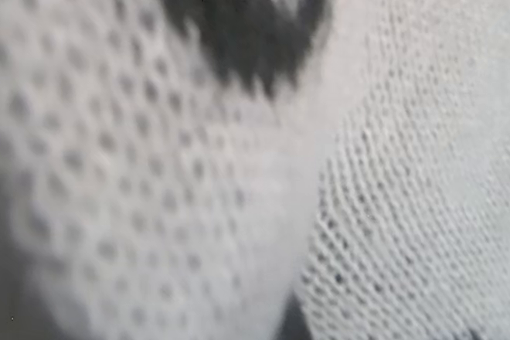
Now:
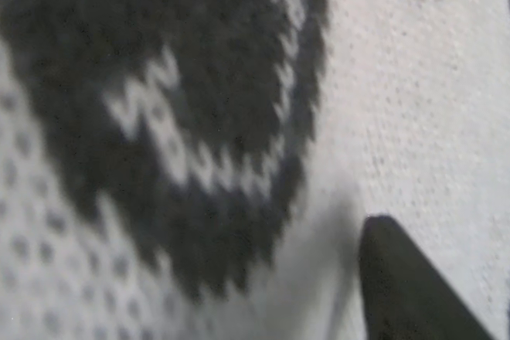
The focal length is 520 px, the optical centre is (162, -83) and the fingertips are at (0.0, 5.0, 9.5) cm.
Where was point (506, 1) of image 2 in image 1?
out of view
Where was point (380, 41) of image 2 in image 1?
out of view
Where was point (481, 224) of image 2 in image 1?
[507, 100]
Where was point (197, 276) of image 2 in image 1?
[226, 58]
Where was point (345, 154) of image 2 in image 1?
[363, 4]
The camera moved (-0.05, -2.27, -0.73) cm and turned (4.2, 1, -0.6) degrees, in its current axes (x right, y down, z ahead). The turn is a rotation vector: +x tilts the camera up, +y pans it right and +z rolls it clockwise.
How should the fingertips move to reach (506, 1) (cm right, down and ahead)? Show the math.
In image 1: out of view, so can't triangulate
Depth ≈ 17.2 cm
Right of the camera ≈ 11.4 cm
Down from the camera ≈ 2.6 cm
From the fingertips = (right, down, depth) − fingertips = (11.4, 2.6, 17.2) − (0.0, 5.0, 9.5) = (11.4, -2.4, 7.7) cm
If I closed now, would that point be between the fingertips? no
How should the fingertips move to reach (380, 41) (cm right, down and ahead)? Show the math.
In image 1: out of view, so can't triangulate
Depth ≈ 11.1 cm
Right of the camera ≈ 4.6 cm
Down from the camera ≈ 2.5 cm
From the fingertips = (right, down, depth) − fingertips = (4.6, 2.5, 11.1) − (0.0, 5.0, 9.5) = (4.6, -2.5, 1.6) cm
If I closed now, would that point be between the fingertips? no
